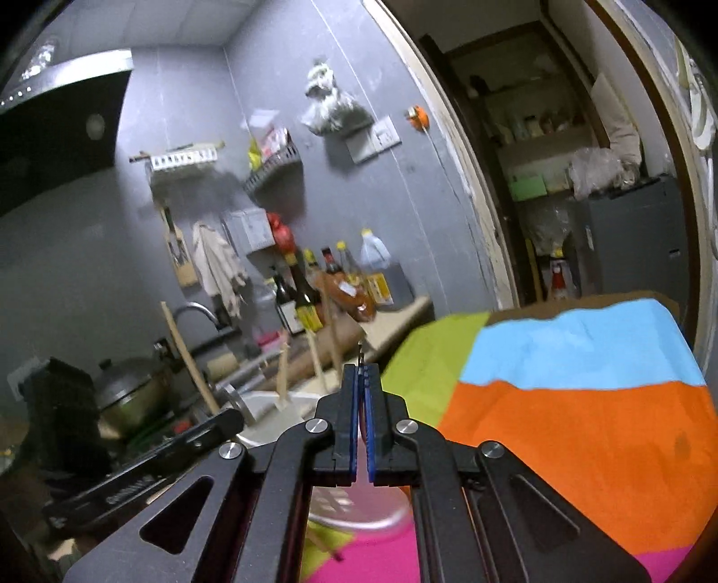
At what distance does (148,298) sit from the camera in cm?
68.1

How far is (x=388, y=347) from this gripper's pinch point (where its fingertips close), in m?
0.58

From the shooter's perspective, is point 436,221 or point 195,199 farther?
point 195,199

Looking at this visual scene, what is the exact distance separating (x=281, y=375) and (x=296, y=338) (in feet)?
2.18

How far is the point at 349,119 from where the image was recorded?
2.211 feet

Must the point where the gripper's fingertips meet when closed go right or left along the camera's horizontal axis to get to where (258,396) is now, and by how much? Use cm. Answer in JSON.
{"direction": "left", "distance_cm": 11.1}

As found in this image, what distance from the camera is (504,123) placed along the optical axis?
54.98 inches

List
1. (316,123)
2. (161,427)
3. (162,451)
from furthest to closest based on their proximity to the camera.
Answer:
1. (316,123)
2. (161,427)
3. (162,451)

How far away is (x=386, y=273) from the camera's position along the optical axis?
77.1 centimetres

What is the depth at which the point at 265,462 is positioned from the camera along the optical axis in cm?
6.7

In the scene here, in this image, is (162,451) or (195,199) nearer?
(162,451)

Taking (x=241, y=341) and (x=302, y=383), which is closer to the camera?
(x=302, y=383)

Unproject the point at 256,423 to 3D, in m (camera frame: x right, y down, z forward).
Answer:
(-0.097, 0.121, 0.238)

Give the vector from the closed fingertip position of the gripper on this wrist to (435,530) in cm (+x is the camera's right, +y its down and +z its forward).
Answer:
(1.6, 1.3, -8.8)

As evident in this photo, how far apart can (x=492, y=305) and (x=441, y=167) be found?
0.41 meters

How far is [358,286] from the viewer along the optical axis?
2.951 ft

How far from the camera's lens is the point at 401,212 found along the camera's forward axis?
776 millimetres

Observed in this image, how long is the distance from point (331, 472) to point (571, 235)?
5.359 ft

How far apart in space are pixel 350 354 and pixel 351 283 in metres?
0.34

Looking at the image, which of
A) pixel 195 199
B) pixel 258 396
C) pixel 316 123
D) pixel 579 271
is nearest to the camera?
pixel 258 396

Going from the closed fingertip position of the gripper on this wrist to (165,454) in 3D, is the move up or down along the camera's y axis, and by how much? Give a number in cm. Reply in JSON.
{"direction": "down", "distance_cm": 4.8}

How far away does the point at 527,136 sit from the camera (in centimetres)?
133.5

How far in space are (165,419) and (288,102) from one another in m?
1.08

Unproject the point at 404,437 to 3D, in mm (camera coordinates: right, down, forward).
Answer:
(15, 41, 75)

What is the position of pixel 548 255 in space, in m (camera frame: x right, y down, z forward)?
(1.288, -0.295, 1.506)

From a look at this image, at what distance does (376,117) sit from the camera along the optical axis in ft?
2.25

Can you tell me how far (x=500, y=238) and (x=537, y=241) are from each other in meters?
1.25
